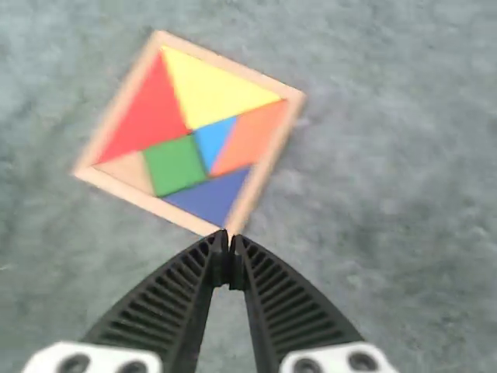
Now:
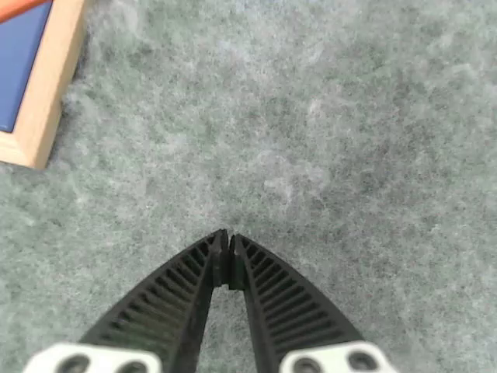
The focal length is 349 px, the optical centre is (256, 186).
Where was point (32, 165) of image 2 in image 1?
hidden
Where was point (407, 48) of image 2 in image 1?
[449, 208]
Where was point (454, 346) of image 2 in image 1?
out of view
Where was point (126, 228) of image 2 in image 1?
hidden
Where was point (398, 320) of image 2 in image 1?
out of view
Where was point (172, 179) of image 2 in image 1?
[297, 265]
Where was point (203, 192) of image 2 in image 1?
[313, 276]
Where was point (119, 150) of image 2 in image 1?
[272, 244]
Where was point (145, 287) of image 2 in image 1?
on the gripper
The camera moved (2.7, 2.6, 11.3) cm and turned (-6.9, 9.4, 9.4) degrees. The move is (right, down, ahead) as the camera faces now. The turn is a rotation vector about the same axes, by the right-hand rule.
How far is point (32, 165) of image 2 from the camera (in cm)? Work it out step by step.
In image 1: hidden, so can't triangulate
Estimated depth ~ 12.3 cm
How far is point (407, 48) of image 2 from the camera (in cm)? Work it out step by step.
In image 1: (449, 208)
Lens distortion: small
Without the rotation = (449, 208) rotated by (6.9, -9.4, -9.4) degrees = (378, 141)
Disparity in y = 141 - 48 = 93 px
Pixels from centre = 141 - 186 = -45 px
Depth = (focal length * move down - pixels from centre * move ahead) / disparity = (349 * 2.6 - (-45) * 11.3) / 93 = (907.4 - (-508.5)) / 93 = 1415.9 / 93 = 15.2 cm
